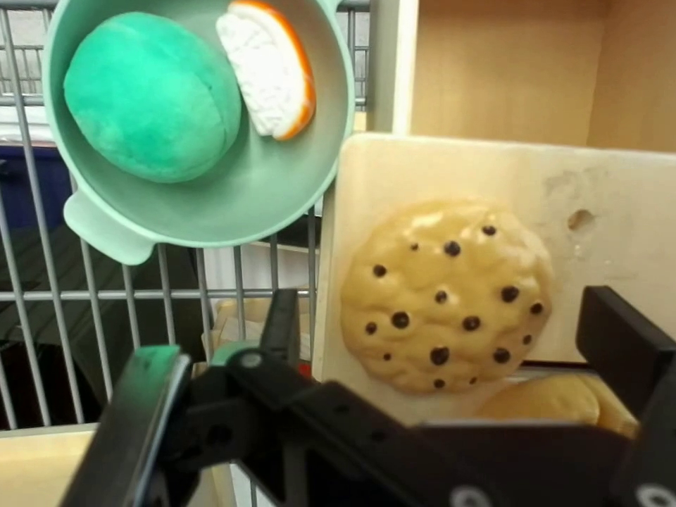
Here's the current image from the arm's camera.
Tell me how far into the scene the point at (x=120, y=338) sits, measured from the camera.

Roughly 30.6 cm

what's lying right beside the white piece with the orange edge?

A round green plush-looking object is next to it.

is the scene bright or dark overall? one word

Bright

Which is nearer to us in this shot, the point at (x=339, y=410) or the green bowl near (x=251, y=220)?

The point at (x=339, y=410)

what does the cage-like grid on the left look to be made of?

It looks like metal wire.

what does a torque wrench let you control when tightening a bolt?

How much torque is applied

